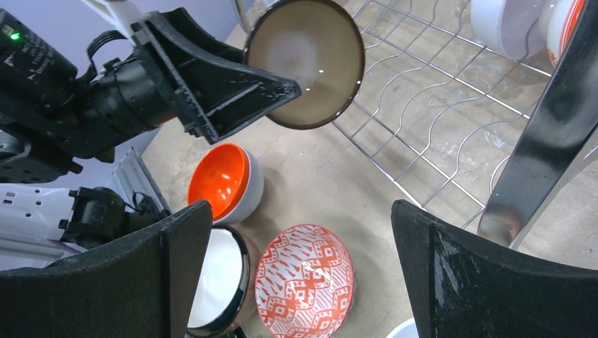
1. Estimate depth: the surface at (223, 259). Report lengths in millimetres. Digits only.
357
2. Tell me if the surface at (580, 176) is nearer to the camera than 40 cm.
yes
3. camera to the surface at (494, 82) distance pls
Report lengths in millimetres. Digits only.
333
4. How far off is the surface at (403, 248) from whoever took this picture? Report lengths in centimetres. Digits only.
13.2
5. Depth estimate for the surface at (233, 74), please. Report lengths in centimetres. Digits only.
23.4
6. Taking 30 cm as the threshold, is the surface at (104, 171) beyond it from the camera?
yes
